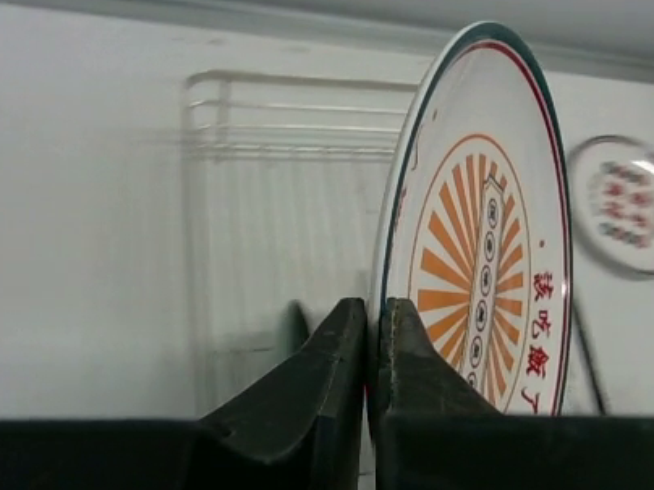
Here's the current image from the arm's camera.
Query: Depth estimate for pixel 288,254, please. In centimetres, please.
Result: About 58.2 centimetres from the camera.
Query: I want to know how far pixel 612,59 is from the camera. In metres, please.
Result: 0.821 metres, roughly.
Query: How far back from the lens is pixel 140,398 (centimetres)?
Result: The camera is 50.8 centimetres from pixel 140,398.
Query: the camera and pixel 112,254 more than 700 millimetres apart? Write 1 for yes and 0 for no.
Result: 0
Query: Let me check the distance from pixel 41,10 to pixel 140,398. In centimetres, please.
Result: About 38.6 centimetres apart.
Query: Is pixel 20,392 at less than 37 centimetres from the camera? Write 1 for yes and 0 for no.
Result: 0
